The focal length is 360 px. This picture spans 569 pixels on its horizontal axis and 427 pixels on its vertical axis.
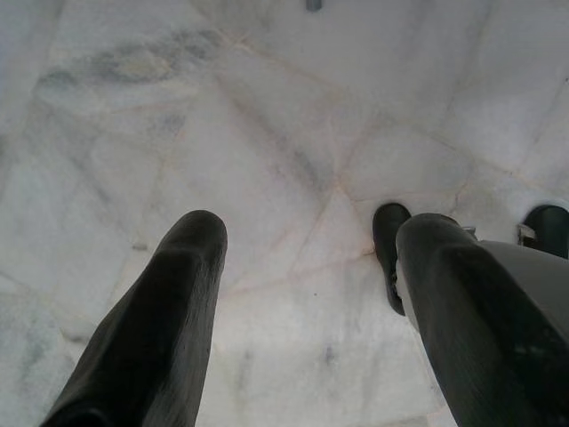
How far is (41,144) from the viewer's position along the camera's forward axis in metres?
0.703

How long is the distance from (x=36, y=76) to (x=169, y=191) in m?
0.348

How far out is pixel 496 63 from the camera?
568 mm

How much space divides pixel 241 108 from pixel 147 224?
0.279 meters

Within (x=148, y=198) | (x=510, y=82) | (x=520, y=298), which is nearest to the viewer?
(x=520, y=298)

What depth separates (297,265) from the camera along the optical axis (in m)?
0.645

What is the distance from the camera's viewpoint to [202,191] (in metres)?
0.656

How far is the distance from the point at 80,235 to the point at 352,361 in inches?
22.35

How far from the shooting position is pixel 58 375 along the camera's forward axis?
74.8 centimetres

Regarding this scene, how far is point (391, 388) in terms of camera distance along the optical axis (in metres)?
0.641

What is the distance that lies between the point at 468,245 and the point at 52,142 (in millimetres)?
806

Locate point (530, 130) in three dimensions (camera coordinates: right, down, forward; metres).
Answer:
(0.390, -0.134, 0.573)

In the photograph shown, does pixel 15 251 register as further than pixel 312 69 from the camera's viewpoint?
Yes

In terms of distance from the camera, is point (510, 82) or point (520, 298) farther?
point (510, 82)

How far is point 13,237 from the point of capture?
0.724 metres

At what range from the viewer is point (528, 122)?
0.572 m

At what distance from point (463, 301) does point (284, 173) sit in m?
0.574

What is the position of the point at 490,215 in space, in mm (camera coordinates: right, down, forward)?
(336, 2, 593)

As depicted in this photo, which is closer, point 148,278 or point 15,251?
point 148,278

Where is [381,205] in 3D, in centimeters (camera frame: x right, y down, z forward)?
(16.2, -1.6, 61.5)

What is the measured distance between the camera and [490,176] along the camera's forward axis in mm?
588

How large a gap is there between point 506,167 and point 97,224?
0.736 m

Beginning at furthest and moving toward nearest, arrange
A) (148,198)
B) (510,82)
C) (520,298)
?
(148,198), (510,82), (520,298)
